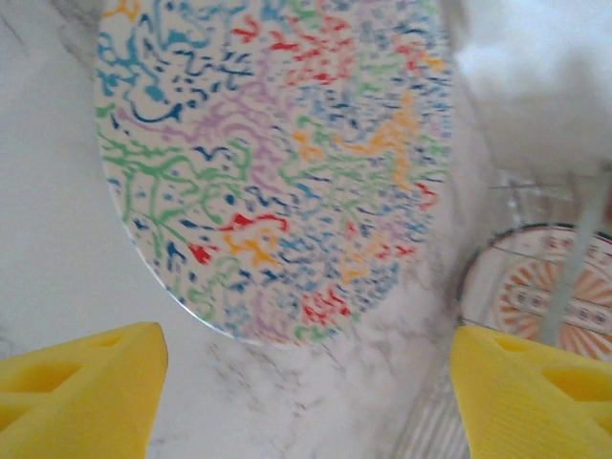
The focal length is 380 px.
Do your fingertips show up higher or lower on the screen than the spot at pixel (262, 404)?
Higher
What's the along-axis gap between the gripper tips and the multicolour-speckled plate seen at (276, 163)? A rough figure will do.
5 in
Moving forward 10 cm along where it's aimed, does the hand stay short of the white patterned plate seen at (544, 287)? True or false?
True
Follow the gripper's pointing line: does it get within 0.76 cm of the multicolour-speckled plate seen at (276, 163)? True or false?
False
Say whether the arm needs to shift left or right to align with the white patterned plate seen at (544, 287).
Right
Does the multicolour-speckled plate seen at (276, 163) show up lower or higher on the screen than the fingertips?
Higher
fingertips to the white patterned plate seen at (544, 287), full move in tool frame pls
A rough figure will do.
9 in to the right; 6 in down; 9 in forward
